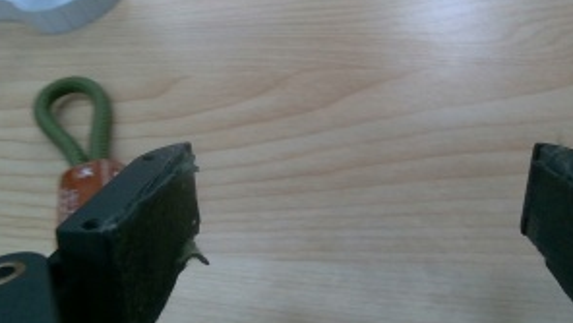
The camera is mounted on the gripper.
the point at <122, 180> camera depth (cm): 8
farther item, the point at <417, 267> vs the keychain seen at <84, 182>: keychain seen at <84, 182>
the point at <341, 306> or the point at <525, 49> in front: point at <341, 306>
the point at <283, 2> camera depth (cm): 22
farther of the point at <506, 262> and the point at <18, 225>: point at <18, 225>
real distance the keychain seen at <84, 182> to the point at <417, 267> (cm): 12
